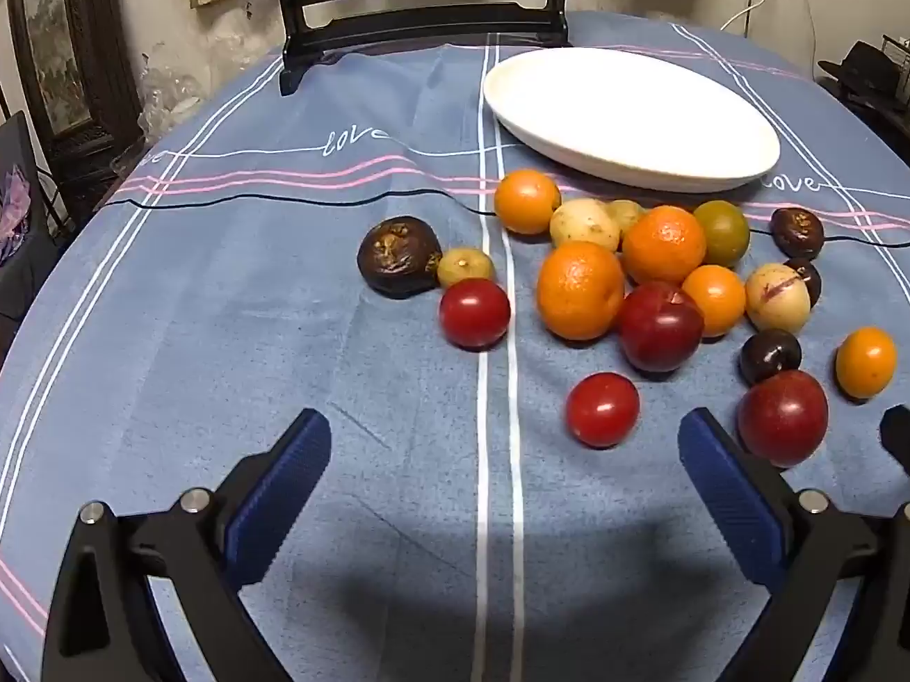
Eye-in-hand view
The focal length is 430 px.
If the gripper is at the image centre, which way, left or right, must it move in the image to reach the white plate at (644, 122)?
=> right
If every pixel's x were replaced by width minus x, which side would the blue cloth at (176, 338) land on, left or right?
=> right
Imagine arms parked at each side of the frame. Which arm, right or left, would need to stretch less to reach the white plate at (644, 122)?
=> right
